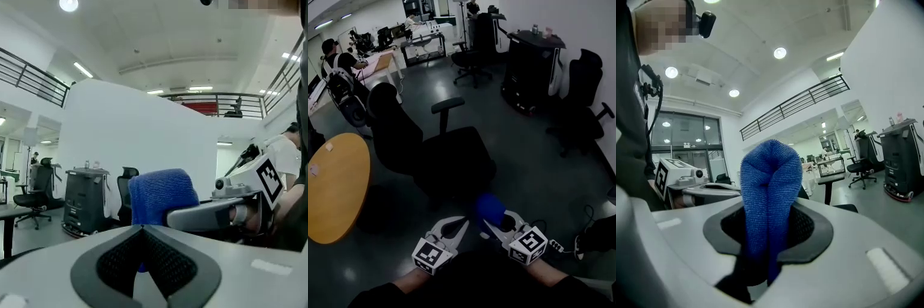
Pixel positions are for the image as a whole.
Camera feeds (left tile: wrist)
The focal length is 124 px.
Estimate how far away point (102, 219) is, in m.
1.948
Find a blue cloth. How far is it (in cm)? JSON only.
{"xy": [160, 196], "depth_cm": 14.4}
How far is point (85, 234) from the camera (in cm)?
163.1
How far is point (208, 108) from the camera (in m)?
3.250
